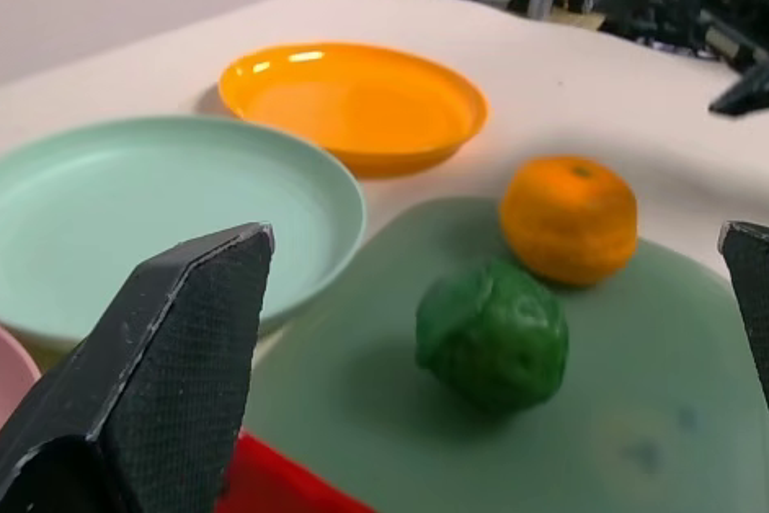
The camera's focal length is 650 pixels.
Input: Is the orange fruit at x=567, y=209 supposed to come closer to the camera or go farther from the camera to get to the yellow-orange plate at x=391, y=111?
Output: Farther
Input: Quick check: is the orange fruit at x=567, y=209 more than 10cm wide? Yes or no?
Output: No
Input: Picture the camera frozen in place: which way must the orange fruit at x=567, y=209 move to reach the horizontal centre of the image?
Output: Left
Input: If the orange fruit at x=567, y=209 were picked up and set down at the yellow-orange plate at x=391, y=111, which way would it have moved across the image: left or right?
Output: Left
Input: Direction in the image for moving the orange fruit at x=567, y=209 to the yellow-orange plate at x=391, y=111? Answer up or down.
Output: Up
